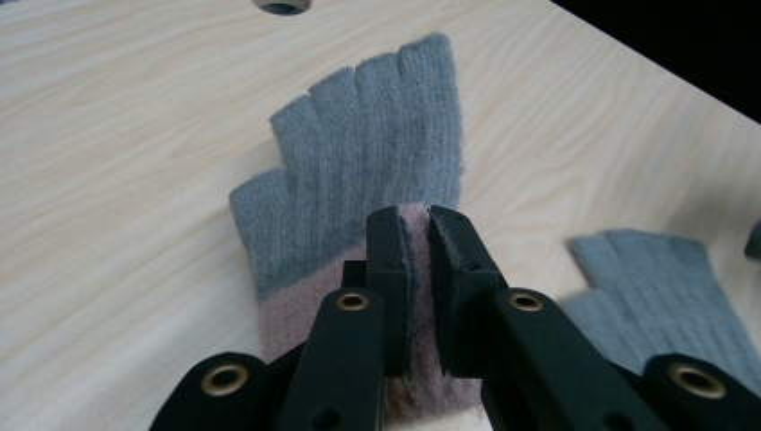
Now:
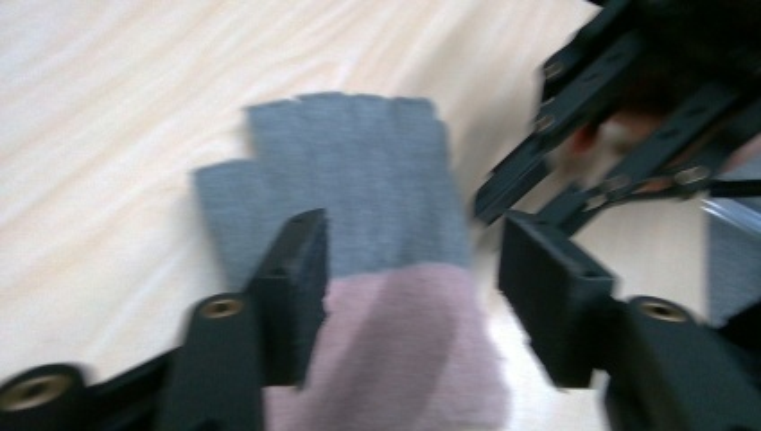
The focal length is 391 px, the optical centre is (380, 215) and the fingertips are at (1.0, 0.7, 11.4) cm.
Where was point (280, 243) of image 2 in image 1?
[726, 400]
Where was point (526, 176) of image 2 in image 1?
out of view
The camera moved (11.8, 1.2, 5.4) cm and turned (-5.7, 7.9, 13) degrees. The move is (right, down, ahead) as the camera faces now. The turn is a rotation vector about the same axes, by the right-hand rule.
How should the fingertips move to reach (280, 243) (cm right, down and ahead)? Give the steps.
In image 1: (726, 400)
Lens distortion: small
Corrected for the turn = (726, 400) rotated by (5.7, -7.9, -13) degrees = (655, 273)
Parallax in x = 655 - 280 = 375 px
Pixels from centre = 655 - 380 = 275 px
Depth = (focal length × move right - pixels from centre × move ahead) / parallax = (391 × 11.8 - 275 × 5.4) / 375 = (4613.8 - 1485) / 375 = 3128.8 / 375 = 8.3 cm
Right of the camera = (x - centre x) × depth / focal length = (280 - 380) × 8.3 / 391 = -2.1 cm
Down from the camera = (y - centre y) × depth / focal length = (243 - 215) × 8.3 / 391 = 0.6 cm
From the fingertips = (right, down, depth) - fingertips = (-2.1, 0.6, 8.3) - (1.0, 0.7, 11.4) = (-3.1, -0.1, -3.1) cm
Between the fingers? maybe
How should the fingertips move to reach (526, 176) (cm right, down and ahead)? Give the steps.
In image 1: out of view, so can't triangulate
Estimated depth ≈ 16.2 cm
Right of the camera = (x - centre x) × depth / focal length = (526 - 380) × 16.2 / 391 = 6.0 cm
Down from the camera = (y - centre y) × depth / focal length = (176 - 215) × 16.2 / 391 = -1.6 cm
From the fingertips = (right, down, depth) - fingertips = (6.0, -1.6, 16.2) - (1.0, 0.7, 11.4) = (5.0, -2.3, 4.8) cm
Between the fingers? no
